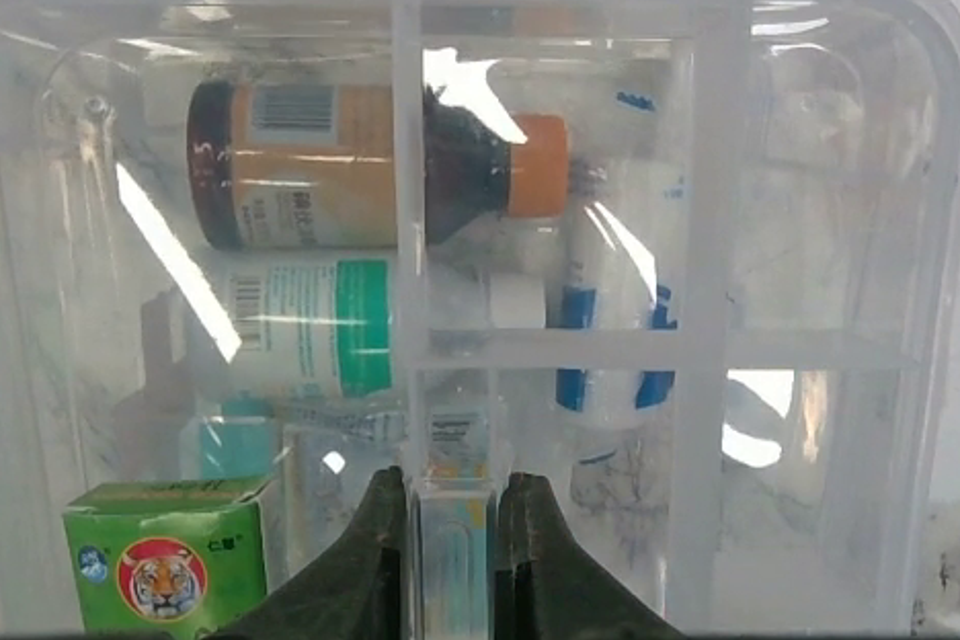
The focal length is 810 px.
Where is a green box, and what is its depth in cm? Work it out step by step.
Location: (167, 556)
Endpoints: (74, 567), (263, 558)
Size in the image = √((263 − 74)² + (567 − 558)²) = 189 px
True size ≈ 3.2 cm
Distance from the camera = focal length × true size ÷ size in the image = 810 × 3.2 ÷ 189 = 13.7 cm
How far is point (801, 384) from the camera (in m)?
0.271
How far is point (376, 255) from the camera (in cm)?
22.2
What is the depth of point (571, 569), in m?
0.095
